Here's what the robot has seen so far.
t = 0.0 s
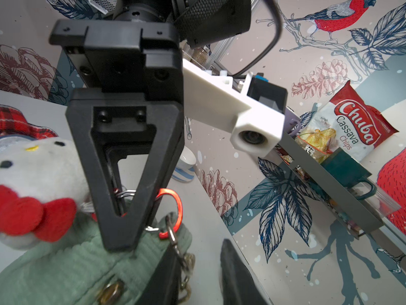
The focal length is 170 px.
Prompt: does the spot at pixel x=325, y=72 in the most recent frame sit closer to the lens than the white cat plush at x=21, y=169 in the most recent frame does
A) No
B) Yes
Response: A

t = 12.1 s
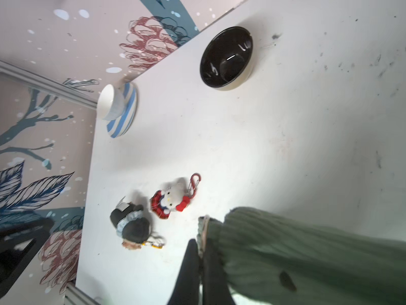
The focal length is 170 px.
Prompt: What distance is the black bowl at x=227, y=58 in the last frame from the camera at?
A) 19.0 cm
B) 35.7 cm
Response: B

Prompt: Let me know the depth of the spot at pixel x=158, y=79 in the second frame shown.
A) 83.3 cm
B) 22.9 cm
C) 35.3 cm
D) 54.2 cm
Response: D

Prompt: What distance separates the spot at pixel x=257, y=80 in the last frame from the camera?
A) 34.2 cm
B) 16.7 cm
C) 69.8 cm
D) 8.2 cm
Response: A

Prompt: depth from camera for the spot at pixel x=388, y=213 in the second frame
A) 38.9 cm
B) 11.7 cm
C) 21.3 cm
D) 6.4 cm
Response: C

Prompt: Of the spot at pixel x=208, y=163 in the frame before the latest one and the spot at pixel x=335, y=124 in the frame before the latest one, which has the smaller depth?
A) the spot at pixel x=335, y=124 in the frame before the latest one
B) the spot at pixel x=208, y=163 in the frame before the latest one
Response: A

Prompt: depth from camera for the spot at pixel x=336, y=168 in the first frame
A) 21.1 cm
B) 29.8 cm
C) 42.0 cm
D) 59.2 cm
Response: C

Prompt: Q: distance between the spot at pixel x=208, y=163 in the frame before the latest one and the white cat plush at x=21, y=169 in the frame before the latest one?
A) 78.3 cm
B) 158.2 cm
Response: A

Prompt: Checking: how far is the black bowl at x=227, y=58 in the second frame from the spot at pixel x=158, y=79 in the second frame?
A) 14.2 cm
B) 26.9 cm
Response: B

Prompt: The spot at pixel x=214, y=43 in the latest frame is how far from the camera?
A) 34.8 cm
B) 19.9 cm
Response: A

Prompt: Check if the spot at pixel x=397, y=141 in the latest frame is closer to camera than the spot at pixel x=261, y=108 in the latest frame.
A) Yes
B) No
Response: A

